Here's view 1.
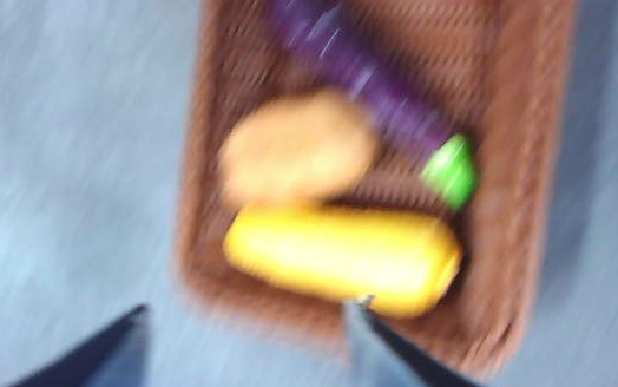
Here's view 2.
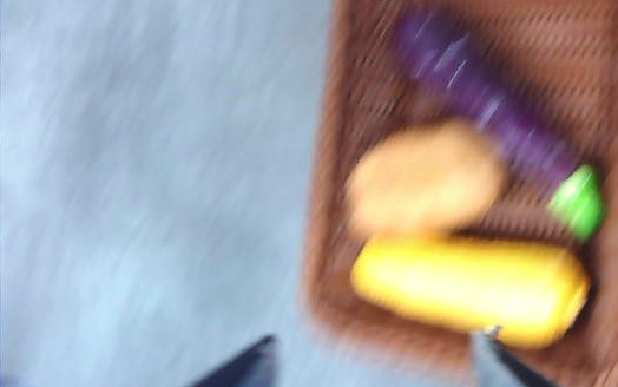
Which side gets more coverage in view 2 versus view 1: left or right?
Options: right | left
left
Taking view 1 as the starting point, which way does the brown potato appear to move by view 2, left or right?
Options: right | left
right
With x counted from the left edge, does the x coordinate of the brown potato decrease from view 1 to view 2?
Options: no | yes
no
